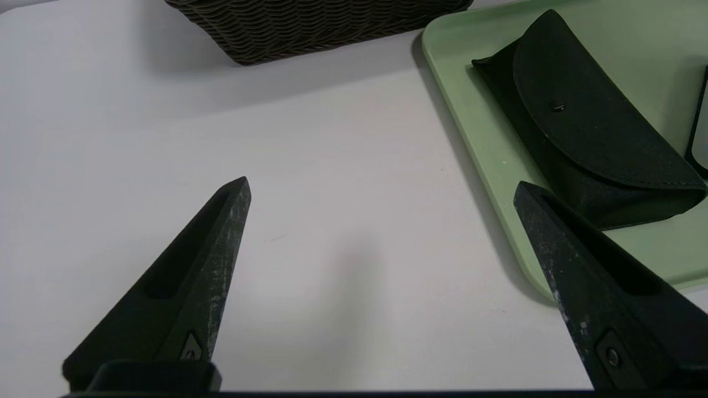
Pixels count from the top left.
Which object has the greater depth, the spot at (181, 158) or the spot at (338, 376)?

The spot at (181, 158)

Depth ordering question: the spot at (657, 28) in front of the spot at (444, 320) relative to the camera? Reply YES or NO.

NO

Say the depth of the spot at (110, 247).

251 mm

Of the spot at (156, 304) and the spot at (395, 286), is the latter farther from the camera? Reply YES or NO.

YES

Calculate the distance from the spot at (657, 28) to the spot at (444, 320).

329 mm

